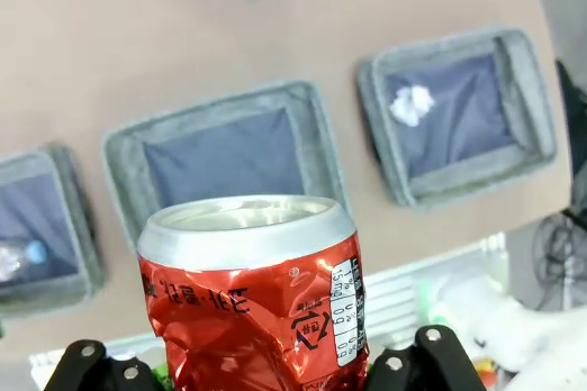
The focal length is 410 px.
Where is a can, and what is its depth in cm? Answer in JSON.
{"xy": [256, 324], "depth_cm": 8.4}
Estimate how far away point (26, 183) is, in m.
0.560
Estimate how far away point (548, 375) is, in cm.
42.3
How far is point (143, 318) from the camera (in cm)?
61.5
